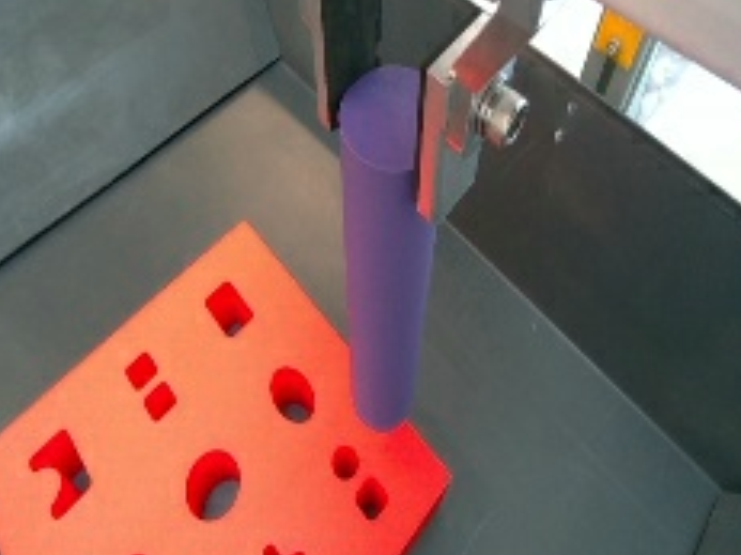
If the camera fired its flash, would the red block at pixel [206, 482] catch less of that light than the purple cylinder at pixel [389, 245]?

Yes.

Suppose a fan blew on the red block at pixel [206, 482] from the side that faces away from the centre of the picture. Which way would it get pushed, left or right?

Right.

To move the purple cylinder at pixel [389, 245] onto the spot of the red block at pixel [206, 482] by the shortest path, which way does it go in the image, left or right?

Left.

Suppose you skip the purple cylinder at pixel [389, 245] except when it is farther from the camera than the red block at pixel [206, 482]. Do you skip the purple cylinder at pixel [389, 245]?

Yes.

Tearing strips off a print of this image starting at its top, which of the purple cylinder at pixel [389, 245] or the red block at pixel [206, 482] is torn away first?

The purple cylinder.

